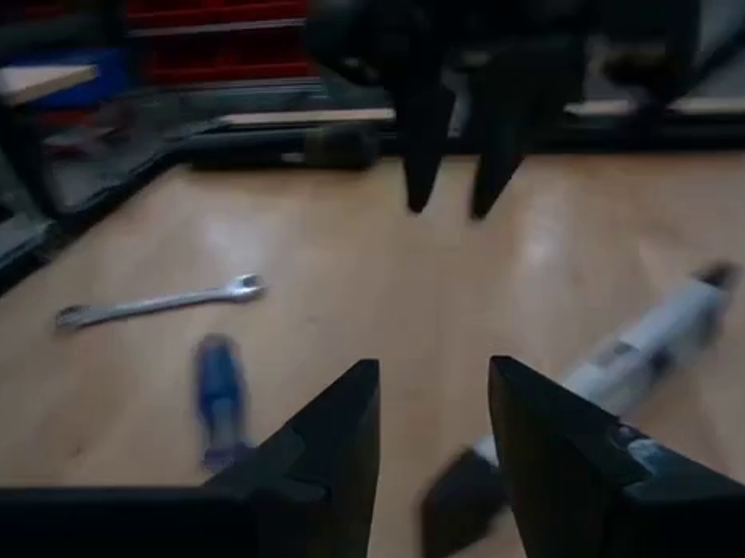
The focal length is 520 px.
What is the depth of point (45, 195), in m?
0.450
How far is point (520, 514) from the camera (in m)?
0.088
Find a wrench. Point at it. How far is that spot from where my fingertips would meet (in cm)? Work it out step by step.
Where the fingertips would meet: at (435, 382), depth ≈ 11.0 cm
Wrench: at (80, 317), depth ≈ 35.8 cm
Forward = object depth - fingertip depth = 35.8 - 11.0 = 24.8 cm
Right of the fingertips ≈ -22.4 cm
Down from the fingertips ≈ -0.2 cm
Straight-line distance = sqrt(forward^2 + right^2 + down^2) = sqrt(24.8^2 + (-22.4)^2 + (-0.2)^2) = 33.4 cm
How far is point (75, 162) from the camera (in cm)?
290.2
